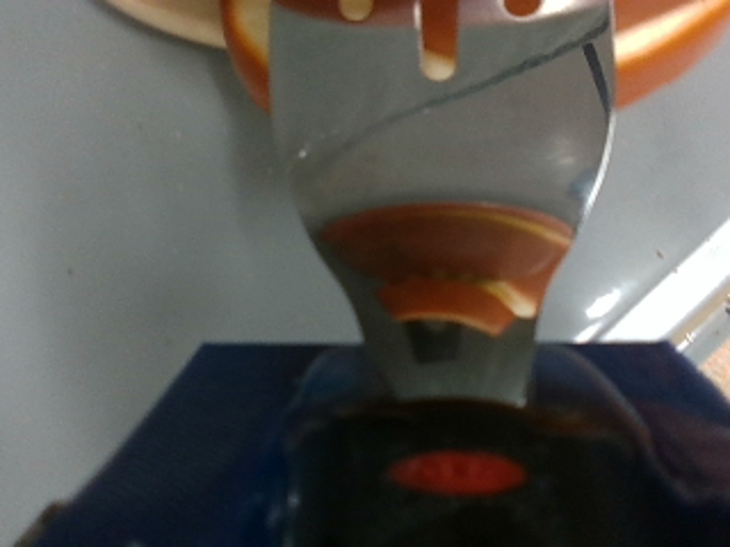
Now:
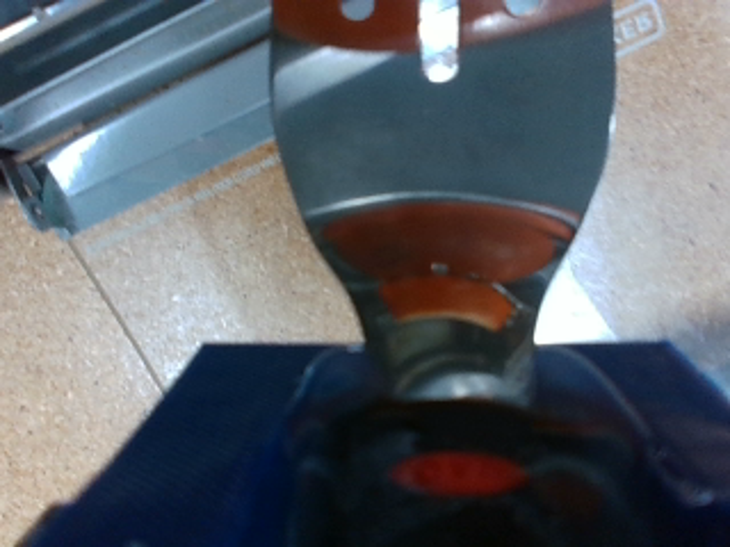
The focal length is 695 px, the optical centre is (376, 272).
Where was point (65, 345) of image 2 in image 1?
out of view
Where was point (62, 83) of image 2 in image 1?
out of view
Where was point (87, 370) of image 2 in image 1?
out of view
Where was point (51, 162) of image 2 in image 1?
out of view
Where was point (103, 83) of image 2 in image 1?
out of view
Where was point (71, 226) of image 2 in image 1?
out of view
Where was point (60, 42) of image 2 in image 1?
out of view
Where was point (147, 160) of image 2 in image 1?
out of view
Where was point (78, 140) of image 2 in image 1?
out of view
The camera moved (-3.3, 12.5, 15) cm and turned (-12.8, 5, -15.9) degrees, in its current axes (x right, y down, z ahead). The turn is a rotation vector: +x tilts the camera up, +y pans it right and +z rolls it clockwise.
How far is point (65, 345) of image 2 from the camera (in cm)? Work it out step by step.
In image 1: out of view, so can't triangulate
Depth ~ 26.1 cm
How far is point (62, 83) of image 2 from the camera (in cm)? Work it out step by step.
In image 1: out of view, so can't triangulate
Depth ~ 16.7 cm
